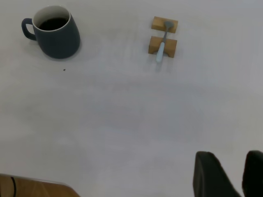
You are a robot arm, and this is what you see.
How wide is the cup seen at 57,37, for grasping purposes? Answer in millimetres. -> 91 mm
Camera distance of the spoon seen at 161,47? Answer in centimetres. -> 54.9 cm
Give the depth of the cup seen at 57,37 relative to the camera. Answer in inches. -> 20.5 in
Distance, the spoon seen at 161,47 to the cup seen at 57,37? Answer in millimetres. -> 221 mm
